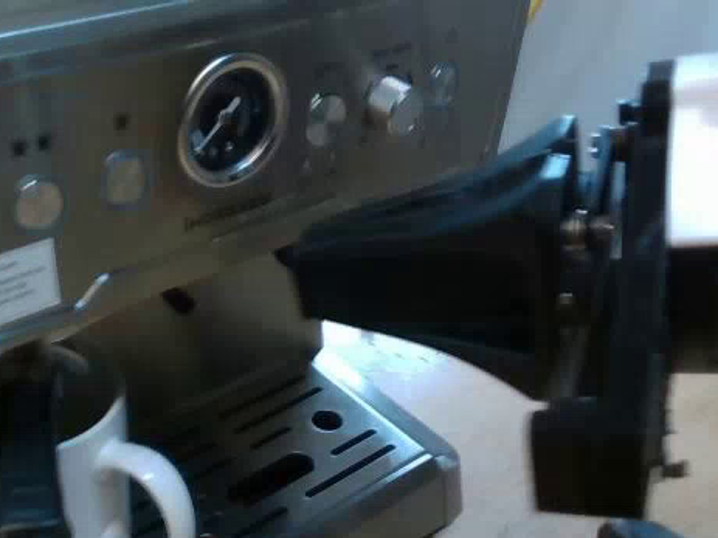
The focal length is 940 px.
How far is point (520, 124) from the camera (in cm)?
151.5
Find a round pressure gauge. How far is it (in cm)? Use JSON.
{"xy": [233, 131], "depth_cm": 31.7}
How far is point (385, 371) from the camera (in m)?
0.673
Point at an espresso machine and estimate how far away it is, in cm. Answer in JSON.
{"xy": [95, 171], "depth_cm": 28.8}
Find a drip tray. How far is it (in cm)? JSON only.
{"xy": [315, 481], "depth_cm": 50.1}
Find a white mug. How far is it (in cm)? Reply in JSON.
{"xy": [95, 456], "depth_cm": 39.0}
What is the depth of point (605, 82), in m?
1.401
